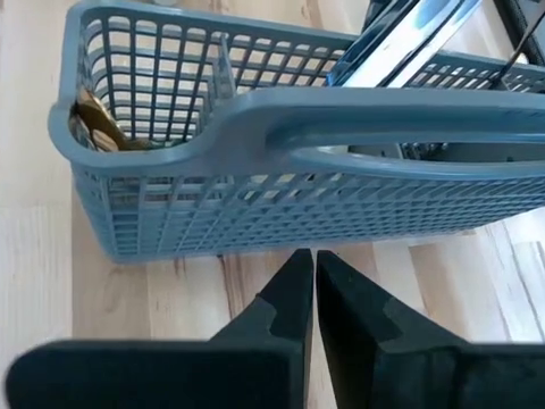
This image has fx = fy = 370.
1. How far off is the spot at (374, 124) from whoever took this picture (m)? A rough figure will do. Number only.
0.10
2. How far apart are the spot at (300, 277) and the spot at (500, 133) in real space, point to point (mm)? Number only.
80
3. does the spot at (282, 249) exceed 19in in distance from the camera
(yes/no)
No.
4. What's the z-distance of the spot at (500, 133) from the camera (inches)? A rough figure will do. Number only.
4
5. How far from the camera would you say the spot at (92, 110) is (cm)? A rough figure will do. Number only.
12
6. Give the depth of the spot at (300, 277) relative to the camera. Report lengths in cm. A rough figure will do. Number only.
8
